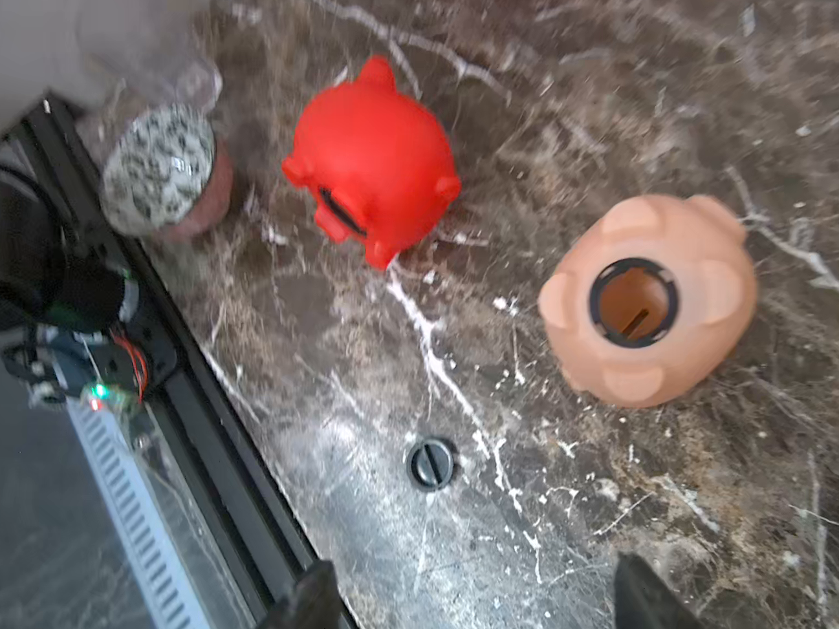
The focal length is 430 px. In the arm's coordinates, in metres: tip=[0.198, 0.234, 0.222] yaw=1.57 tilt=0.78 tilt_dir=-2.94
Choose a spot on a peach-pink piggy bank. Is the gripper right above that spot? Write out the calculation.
Peach-pink piggy bank: pixel (647, 297)
Going straight down, the gripper lands at: (540, 510)
Offset right in the image ≈ 0.065 m
Offset up in the image ≈ 0.103 m
Image right, in the arm's axes = (cos(yaw), sin(yaw)) = (cos(1.57), sin(1.57)) = (0.001, 1.000)
Image up, in the arm's axes = (-sin(yaw), cos(yaw)) = (-1.000, 0.001)
Move = offset right * image right + offset up * image up = 0.065 * (0.001, 1.000) + 0.103 * (-1.000, 0.001) = (-0.103, 0.065) m
Target = tip + move = (0.198, 0.234) + (-0.103, 0.065) = (0.095, 0.299) m
Distance to move = sqrt((-0.103)^2 + 0.065^2) = 0.122 m
Lined up (within 0.02 m)? 0.122 >= 0.02, so no
